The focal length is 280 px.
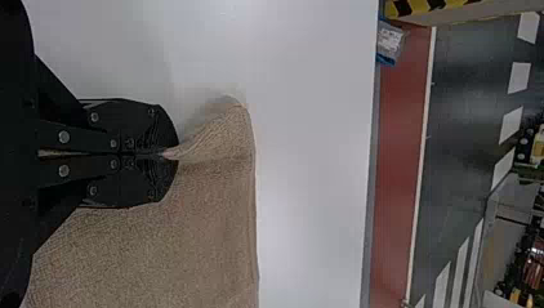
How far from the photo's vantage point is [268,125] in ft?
0.926

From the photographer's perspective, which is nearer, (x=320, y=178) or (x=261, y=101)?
(x=261, y=101)

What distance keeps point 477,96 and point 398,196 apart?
2.412m

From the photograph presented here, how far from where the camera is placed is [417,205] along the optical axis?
2882 mm

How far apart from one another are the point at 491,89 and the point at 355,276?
202.76 inches

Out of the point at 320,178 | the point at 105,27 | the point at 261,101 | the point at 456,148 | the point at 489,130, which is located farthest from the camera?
the point at 489,130

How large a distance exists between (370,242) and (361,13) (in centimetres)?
225.8

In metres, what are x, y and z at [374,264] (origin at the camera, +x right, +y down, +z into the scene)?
(0.888, 0.962, 2.409)

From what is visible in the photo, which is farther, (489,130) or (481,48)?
(489,130)

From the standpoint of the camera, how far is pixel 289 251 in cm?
34.2

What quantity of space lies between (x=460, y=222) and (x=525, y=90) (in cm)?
439.2

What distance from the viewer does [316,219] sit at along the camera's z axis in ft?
1.188

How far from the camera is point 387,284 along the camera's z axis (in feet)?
8.830

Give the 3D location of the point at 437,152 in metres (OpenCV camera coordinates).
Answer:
(1.822, -0.014, 3.051)

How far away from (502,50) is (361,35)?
5470 mm

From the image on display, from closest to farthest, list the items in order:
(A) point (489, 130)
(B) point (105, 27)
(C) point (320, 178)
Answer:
(B) point (105, 27), (C) point (320, 178), (A) point (489, 130)

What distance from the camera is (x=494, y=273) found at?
22.545ft

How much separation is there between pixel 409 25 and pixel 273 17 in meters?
2.324

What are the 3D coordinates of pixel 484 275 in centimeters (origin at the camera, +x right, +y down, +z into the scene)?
(461.7, 264.2, 601.9)

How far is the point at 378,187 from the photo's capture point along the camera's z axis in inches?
87.46

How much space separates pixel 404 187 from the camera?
2.566 m

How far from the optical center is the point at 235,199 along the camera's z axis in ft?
0.877
